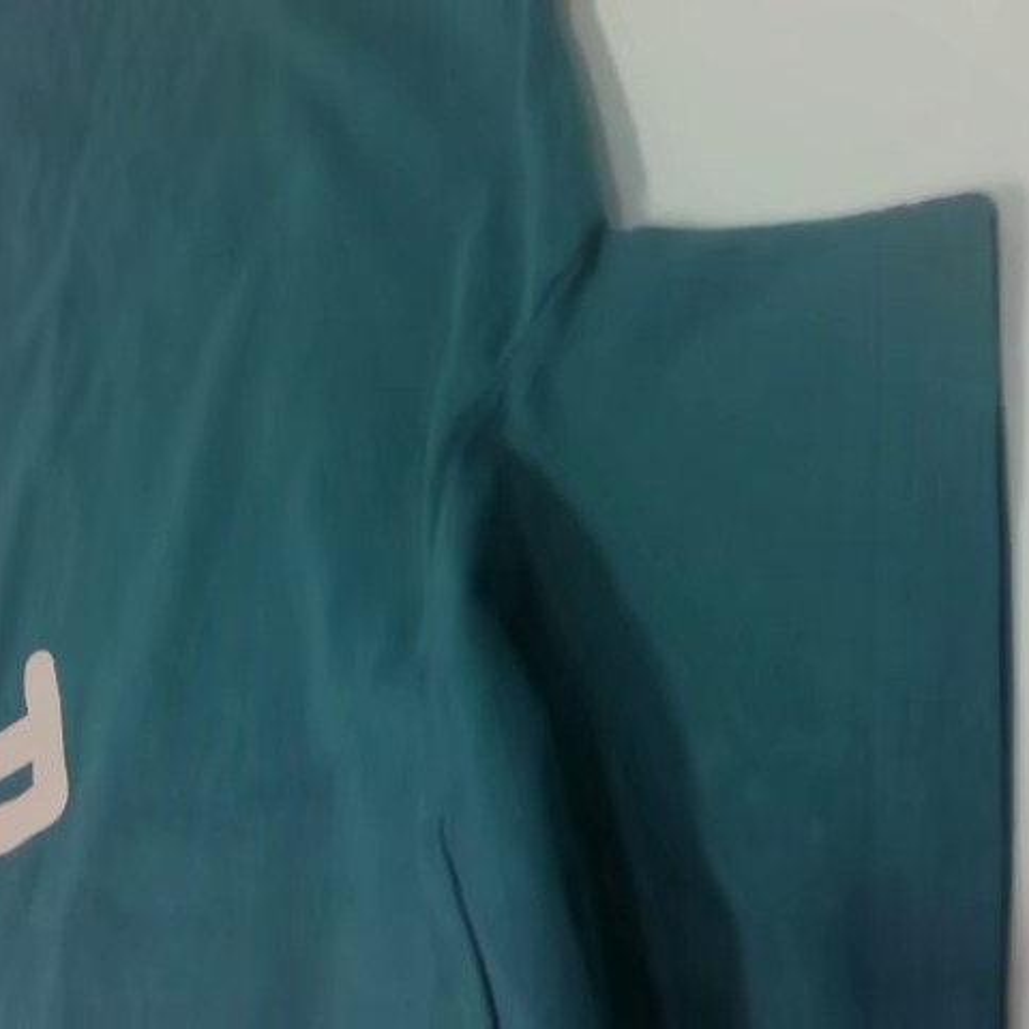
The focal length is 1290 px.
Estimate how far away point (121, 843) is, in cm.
30.7
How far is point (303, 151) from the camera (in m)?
0.341
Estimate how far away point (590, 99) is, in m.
0.293
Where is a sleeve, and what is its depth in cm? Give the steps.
Pixel: (749, 466)
Edges: (512, 629), (1006, 610)
Apparent span = √((1006 - 512)² + (629 - 610)²) = 494 px
Physical span ≈ 9.2 cm
Depth = focal length · physical span / apparent span = 1290 · 9.2 / 494 = 24.0 cm
